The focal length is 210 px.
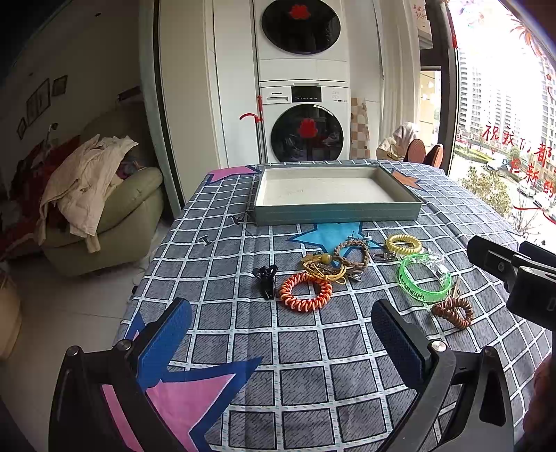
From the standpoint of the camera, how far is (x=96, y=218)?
2.409 feet

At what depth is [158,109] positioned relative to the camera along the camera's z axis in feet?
2.870

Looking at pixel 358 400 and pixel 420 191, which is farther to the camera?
pixel 420 191

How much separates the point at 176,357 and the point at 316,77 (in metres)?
1.490

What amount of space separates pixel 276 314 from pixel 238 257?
0.350ft

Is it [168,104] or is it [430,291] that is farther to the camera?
[168,104]

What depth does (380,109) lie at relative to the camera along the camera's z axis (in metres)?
1.326

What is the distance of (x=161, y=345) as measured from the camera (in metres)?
0.073

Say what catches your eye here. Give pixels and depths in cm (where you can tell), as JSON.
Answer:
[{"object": "orange coil bracelet", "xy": [306, 293]}, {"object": "sofa", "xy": [115, 216], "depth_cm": 79.7}, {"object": "grey checked cloth", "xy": [312, 375], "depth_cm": 15.3}, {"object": "yellow coil bracelet", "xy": [403, 243]}, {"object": "braided brown bracelet", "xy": [353, 255]}, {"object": "brown coil bracelet", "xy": [452, 312]}]

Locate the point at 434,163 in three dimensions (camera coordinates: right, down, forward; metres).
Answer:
(0.810, -0.391, 0.866)

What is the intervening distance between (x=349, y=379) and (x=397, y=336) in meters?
0.103

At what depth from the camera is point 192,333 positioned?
19.6 cm

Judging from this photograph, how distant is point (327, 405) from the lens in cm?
12.9

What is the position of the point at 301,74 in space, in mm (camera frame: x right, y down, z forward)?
(133, -1027, 1056)

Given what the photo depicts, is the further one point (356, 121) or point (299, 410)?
point (356, 121)

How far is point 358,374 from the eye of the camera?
0.484ft

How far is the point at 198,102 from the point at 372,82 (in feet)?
4.112

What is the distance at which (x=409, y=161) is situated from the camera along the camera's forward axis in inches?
35.58
